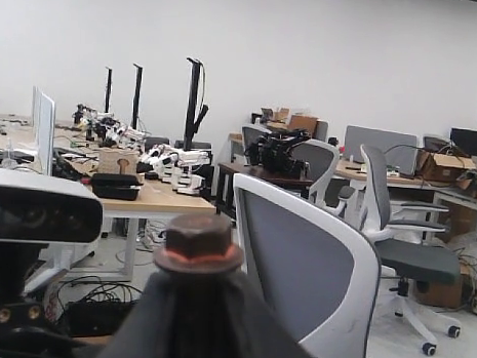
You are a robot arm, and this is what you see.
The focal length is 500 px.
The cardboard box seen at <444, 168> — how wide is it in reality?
0.20 m.
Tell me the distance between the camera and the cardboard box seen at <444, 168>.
3.53 m.
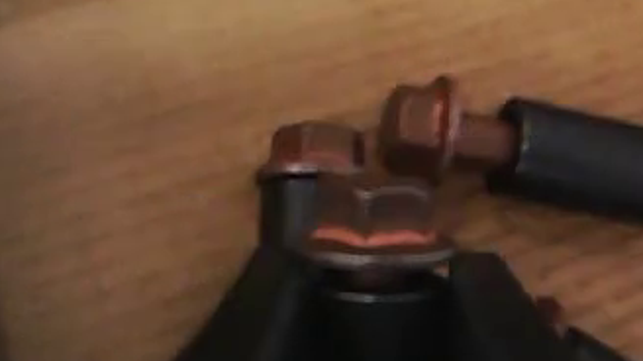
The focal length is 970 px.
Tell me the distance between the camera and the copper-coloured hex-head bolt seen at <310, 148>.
0.15 m.
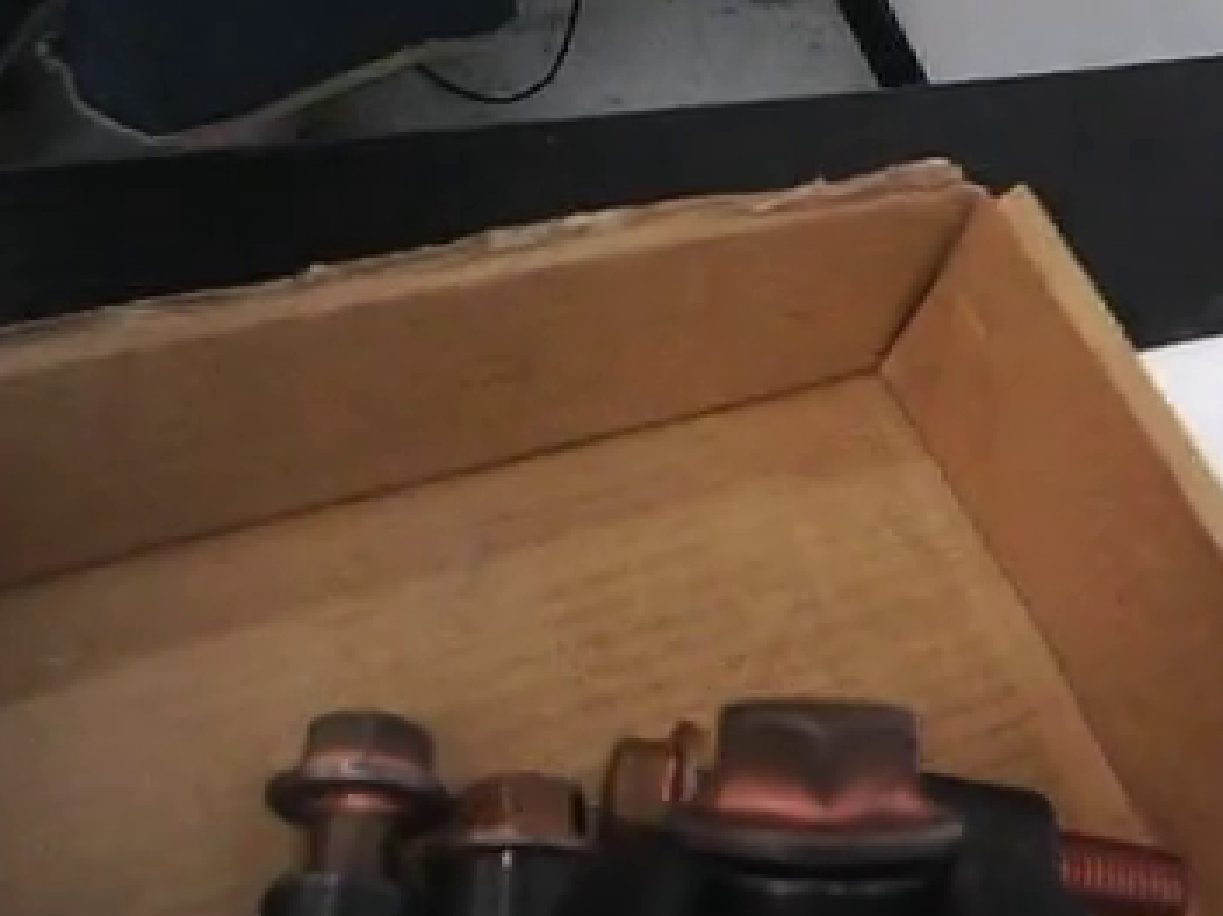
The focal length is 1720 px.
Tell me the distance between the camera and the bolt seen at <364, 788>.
0.19 m.
